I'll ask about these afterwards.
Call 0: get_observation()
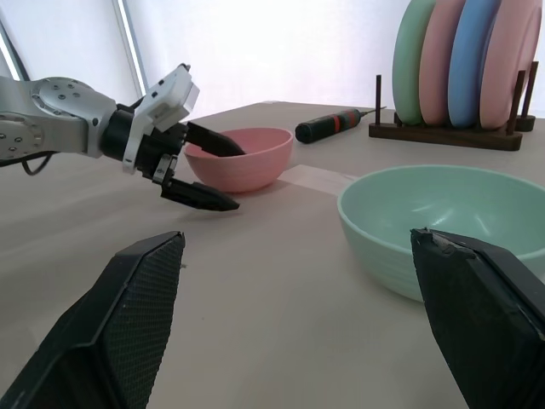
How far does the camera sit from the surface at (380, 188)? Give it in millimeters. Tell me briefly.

Approximately 264 millimeters.

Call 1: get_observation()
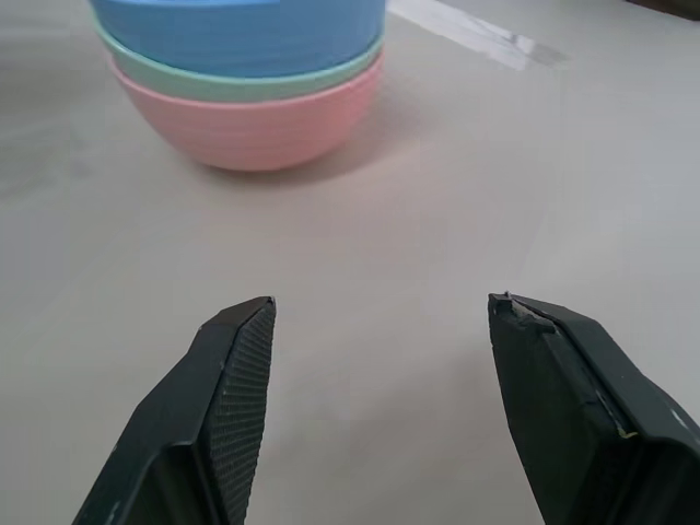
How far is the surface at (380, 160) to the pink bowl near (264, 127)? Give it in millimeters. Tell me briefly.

Close to 80 millimeters.

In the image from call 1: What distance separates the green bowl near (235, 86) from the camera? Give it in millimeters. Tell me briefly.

I'd say 177 millimeters.

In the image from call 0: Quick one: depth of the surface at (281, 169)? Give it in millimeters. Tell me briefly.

Looks like 390 millimeters.

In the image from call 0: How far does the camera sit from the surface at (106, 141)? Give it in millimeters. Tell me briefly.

Maybe 305 millimeters.

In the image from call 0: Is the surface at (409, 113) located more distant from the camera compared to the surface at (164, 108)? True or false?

True.

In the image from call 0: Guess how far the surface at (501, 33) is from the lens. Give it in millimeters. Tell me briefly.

It's about 373 millimeters away.

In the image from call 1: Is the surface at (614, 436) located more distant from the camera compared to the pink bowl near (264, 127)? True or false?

False.

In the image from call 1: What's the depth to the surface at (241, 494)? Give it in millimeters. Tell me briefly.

The surface at (241, 494) sits about 69 millimeters away.

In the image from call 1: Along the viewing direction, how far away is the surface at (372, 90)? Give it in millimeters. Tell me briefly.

Its depth is about 216 millimeters.

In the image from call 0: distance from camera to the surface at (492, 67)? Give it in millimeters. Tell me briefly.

Maybe 390 millimeters.

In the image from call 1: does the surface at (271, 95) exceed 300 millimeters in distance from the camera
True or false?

False.

